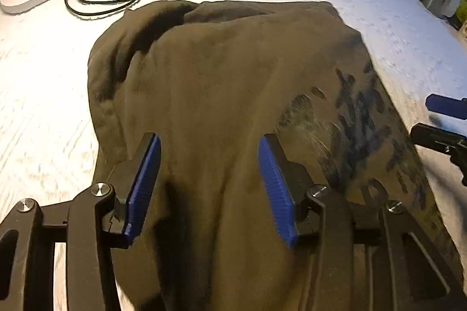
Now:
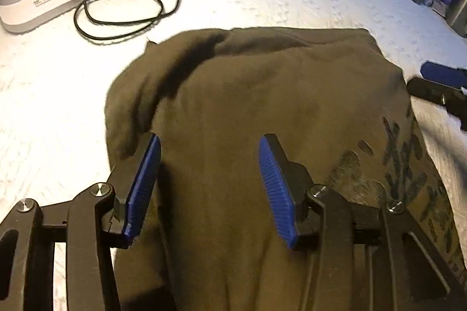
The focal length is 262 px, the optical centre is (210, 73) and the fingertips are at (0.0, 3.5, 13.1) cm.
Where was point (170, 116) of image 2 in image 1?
[140, 65]
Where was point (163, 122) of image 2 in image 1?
[133, 69]
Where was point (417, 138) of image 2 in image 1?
[379, 94]
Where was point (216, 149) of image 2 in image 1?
[184, 97]
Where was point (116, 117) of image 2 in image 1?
[96, 65]
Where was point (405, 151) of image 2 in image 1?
[362, 100]
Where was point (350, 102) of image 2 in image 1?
[305, 55]
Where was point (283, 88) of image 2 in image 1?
[244, 46]
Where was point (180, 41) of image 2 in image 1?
[152, 8]
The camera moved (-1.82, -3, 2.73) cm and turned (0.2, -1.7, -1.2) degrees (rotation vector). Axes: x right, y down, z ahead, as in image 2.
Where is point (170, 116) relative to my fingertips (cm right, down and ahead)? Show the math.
Same point in image 1: (140, 65)
Lens distortion: small
With the camera's turn undone = (140, 65) rotated by (-0.2, 1.7, 1.2) degrees = (148, 65)
Parallax in y = 65 − 116 = -51 px
Pixels from centre = 65 − 73 = -8 px
Depth = (focal length × move down − pixels from centre × move ahead) ÷ parallax = (262 × (-3) − (-8) × 2.73) ÷ (-51) = (-786 − (-21.84)) ÷ (-51) = -764.16 ÷ (-51) = 15.0 cm
Right of the camera = (x − centre x) × depth ÷ focal length = (170 − 210) × 15.0 ÷ 262 = -2.3 cm
Down from the camera = (y − centre y) × depth ÷ focal length = (116 − 73) × 15.0 ÷ 262 = 2.5 cm
Offset = (right, down, depth) − fingertips = (-2.3, 2.5, 15.0) − (0.0, 3.5, 13.1) = (-2.3, -1.0, 1.9) cm
If I closed now, would that point be between the fingertips? no
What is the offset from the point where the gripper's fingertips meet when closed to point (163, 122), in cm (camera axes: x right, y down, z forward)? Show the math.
Same point in image 1: (133, 69)
Lens distortion: small
With the camera's turn undone = (133, 69) rotated by (-0.2, 1.7, 1.2) degrees = (141, 68)
Parallax in y = 68 − 122 = -54 px
Pixels from centre = 68 − 73 = -5 px
Depth = (focal length × move down − pixels from centre × move ahead) ÷ parallax = (262 × (-3) − (-5) × 2.73) ÷ (-54) = (-786 − (-13.65)) ÷ (-54) = -772.35 ÷ (-54) = 14.3 cm
Right of the camera ≈ -2.7 cm
Down from the camera ≈ 2.8 cm
Offset = (right, down, depth) − fingertips = (-2.7, 2.8, 14.3) − (0.0, 3.5, 13.1) = (-2.7, -0.7, 1.2) cm
If I closed now, would that point be between the fingertips? maybe
